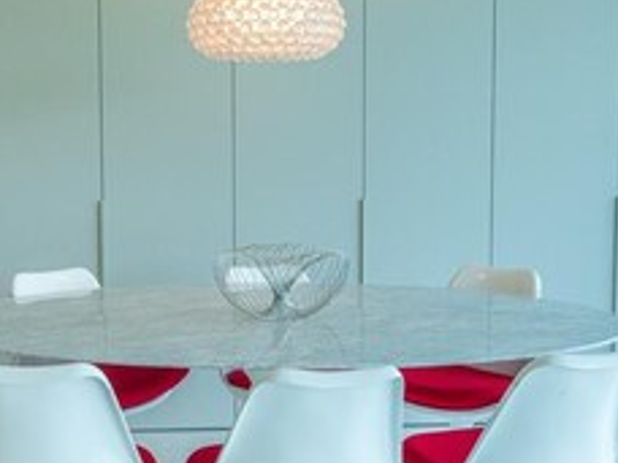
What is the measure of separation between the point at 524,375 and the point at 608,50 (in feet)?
8.14

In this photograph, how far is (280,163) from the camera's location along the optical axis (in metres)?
3.76

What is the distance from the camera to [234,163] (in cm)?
373

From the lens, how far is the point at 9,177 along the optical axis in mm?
3600

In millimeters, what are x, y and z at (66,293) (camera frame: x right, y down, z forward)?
(-794, 202, 2789)

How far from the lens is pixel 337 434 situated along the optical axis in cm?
173

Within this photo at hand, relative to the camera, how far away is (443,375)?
287cm

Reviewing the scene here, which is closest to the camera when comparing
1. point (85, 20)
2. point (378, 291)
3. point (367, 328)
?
point (367, 328)

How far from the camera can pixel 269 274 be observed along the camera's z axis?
7.92 feet

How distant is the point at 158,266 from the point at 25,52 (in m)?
1.06

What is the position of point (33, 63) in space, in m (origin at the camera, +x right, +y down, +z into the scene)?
(-1.16, -0.71, 3.57)

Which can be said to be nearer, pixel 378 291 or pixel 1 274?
pixel 378 291

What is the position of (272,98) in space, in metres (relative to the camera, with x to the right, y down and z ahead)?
(-0.17, -0.57, 3.72)

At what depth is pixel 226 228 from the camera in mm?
3743

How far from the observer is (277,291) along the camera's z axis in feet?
7.92

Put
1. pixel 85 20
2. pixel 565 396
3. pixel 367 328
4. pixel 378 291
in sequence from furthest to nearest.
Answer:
pixel 85 20 → pixel 378 291 → pixel 367 328 → pixel 565 396

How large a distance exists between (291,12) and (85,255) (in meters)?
1.68

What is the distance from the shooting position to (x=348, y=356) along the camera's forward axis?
197cm

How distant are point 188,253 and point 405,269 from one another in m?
0.95

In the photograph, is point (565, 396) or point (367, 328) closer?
point (565, 396)

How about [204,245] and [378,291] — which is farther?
[204,245]

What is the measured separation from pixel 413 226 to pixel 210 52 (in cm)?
155

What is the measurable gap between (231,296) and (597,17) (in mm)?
2332
